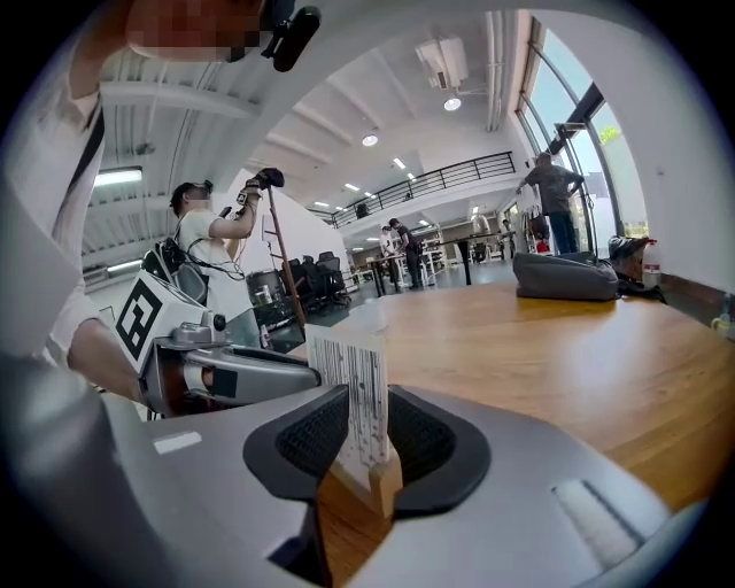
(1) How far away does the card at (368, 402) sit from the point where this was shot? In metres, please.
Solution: 0.104 m
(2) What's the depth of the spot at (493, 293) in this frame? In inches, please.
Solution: 20.8 in
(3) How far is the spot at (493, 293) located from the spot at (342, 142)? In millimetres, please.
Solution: 5823 mm
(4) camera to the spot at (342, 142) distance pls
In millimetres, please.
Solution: 4034 mm
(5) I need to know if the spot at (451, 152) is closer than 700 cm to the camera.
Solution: yes
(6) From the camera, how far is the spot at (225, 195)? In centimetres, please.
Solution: 202.7 cm
